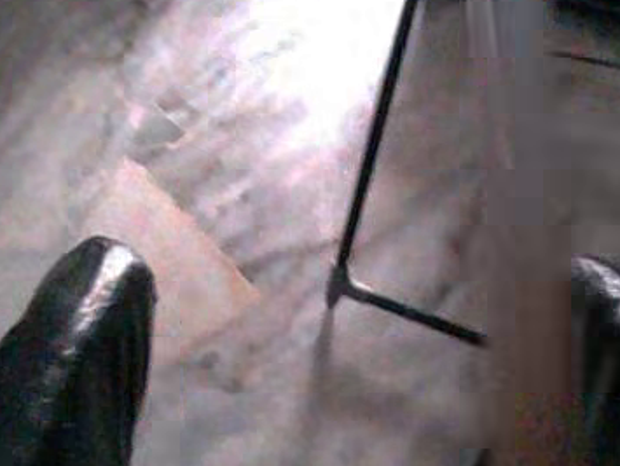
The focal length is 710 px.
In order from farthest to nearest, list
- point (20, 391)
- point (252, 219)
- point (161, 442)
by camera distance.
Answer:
point (252, 219) → point (161, 442) → point (20, 391)

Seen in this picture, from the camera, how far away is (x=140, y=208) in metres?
0.997

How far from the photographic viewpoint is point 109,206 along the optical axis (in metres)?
0.996

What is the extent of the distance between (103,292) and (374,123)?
2.345 feet

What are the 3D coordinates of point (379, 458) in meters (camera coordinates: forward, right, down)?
(0.797, 0.078, 0.254)

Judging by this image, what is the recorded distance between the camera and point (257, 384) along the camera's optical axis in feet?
2.766

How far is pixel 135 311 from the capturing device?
0.297ft

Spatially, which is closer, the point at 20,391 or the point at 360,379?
the point at 20,391

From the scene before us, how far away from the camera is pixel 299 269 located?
946mm

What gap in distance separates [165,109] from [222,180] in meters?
0.180

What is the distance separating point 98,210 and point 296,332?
0.336 meters

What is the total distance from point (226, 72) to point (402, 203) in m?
0.387

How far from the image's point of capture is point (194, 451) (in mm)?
790

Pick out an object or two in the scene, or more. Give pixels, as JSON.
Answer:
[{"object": "blurred hanger stem", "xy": [519, 273]}]

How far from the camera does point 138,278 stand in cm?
9.4

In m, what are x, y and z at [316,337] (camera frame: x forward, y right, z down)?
(0.886, 0.008, 0.132)

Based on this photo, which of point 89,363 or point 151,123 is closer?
point 89,363

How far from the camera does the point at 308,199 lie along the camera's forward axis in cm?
102.2
